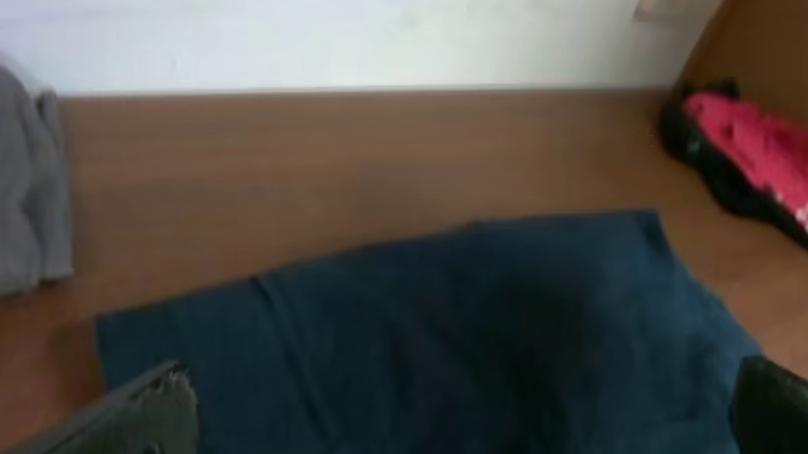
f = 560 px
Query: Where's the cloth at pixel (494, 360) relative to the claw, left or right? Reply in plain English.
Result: Relative to my fingers, the cloth at pixel (494, 360) is on my right.
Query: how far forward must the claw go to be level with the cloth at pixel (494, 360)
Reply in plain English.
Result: Along the gripper's pointing direction, the cloth at pixel (494, 360) lies ahead of the fingertips by 22.7cm.
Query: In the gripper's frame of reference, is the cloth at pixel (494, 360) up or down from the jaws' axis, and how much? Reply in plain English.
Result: The up/down move of the end effector in its own frame that lines it up with the cloth at pixel (494, 360) is 20.4cm down.
